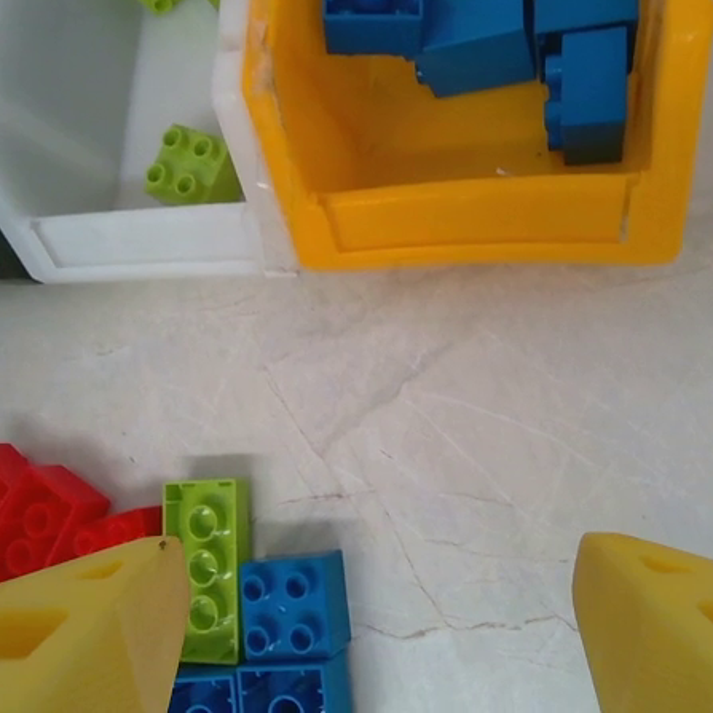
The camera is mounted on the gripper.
What sign is the orange-yellow's horizontal offset from centre if leftward counts as positive, negative or positive? Answer: negative
Taking x as the pixel column, increasing rightward, which object would argmin over x return: the orange-yellow or the lime brick at x=208, y=567? Answer: the lime brick
